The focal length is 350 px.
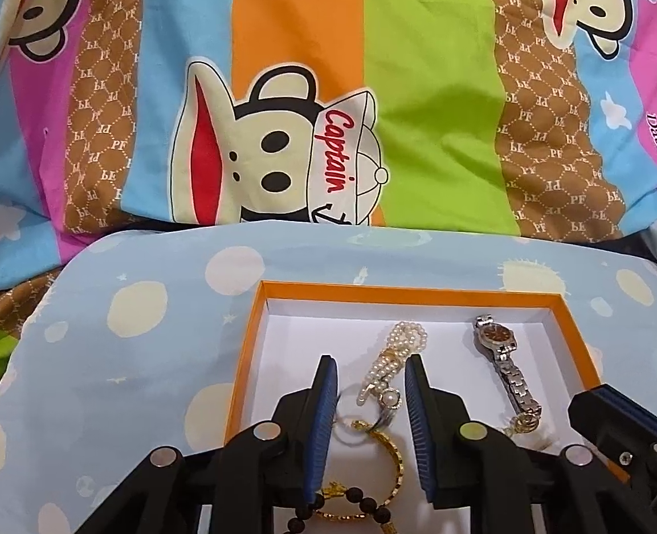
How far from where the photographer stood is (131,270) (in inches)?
10.30

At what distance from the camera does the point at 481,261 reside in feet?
0.90

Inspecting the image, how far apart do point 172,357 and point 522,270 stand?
27.9cm

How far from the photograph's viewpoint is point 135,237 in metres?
0.29

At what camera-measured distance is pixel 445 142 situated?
13.25 inches

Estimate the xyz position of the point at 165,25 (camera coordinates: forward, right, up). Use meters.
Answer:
(0.255, -0.166, 0.232)

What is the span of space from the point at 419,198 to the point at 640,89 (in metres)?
0.43

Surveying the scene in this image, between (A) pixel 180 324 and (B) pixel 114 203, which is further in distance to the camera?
(B) pixel 114 203

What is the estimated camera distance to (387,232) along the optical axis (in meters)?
0.30

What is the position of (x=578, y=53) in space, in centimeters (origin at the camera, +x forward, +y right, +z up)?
(31.2, 31.9, 29.0)

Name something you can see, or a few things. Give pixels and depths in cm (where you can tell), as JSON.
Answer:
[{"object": "gold clasp", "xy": [390, 359], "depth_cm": 19.6}, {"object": "striped cartoon-monkey quilt", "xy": [313, 74], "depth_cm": 30.1}, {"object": "white floor", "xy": [306, 347], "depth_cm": 21.3}, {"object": "open gold leaf-pattern bangle", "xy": [395, 454]}]

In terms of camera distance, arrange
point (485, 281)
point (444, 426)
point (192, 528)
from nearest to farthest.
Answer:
point (192, 528), point (444, 426), point (485, 281)

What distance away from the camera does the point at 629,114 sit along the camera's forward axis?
0.33 metres

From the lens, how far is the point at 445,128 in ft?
1.08

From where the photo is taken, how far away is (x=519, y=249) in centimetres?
28.7

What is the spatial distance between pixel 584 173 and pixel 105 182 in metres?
0.51

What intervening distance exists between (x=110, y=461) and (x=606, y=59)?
0.67 m

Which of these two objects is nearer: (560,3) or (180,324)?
(180,324)
